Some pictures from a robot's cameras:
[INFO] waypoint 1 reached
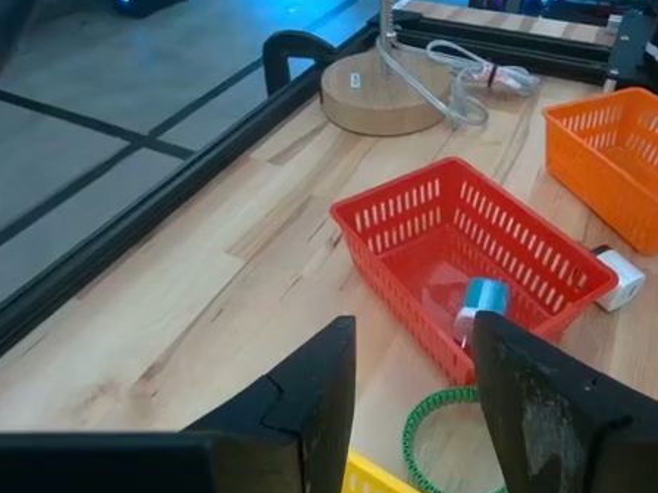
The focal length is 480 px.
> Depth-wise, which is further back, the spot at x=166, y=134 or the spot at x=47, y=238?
spot at x=166, y=134
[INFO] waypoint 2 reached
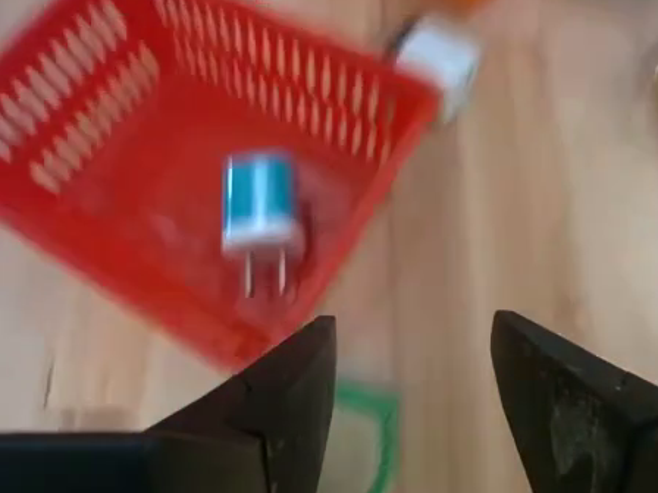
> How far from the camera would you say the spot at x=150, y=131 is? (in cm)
23
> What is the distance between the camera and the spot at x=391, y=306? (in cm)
19
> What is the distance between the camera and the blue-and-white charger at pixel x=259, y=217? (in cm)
17
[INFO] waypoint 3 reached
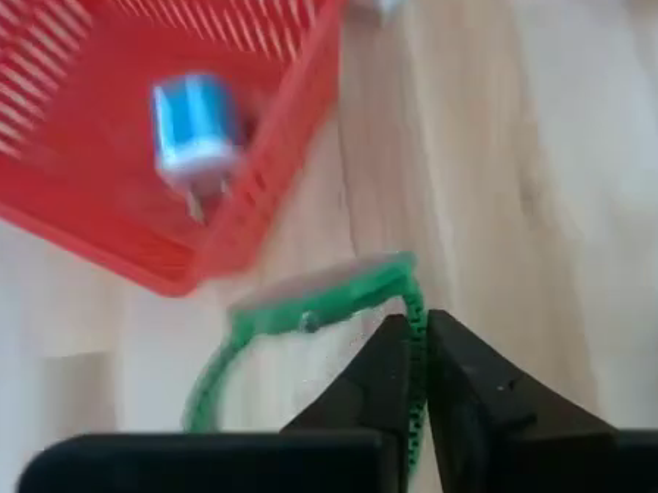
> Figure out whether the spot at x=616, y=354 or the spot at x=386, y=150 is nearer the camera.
spot at x=616, y=354
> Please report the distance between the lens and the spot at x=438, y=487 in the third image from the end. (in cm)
24
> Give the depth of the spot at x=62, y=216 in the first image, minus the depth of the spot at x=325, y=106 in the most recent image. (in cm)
167
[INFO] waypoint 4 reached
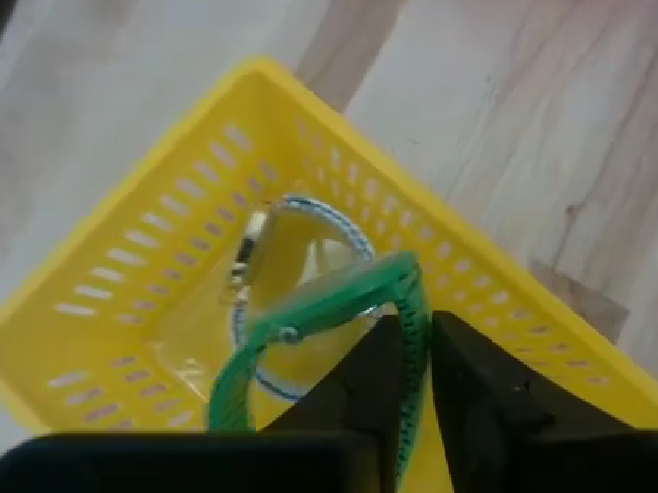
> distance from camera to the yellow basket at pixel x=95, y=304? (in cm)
15
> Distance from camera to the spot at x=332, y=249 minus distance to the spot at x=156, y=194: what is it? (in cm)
4
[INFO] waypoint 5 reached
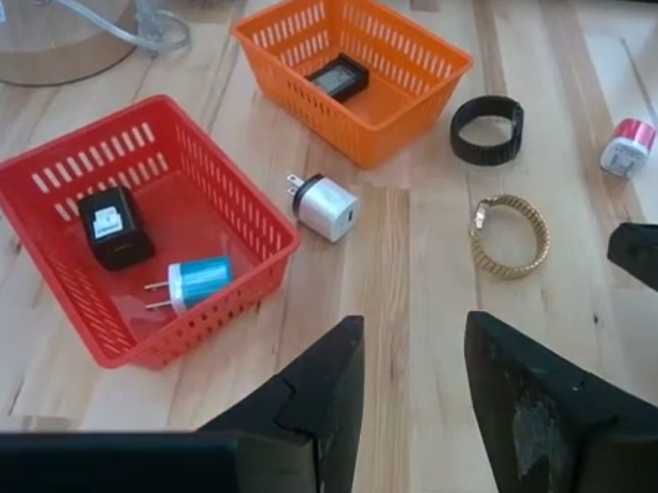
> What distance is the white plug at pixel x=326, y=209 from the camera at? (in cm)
30
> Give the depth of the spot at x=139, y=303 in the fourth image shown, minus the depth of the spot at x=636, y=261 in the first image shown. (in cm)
-17
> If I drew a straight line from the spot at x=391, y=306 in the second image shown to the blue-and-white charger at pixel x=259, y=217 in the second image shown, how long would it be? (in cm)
6
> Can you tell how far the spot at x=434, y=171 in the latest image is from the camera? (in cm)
36
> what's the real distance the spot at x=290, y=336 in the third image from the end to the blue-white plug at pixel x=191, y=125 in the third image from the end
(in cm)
8
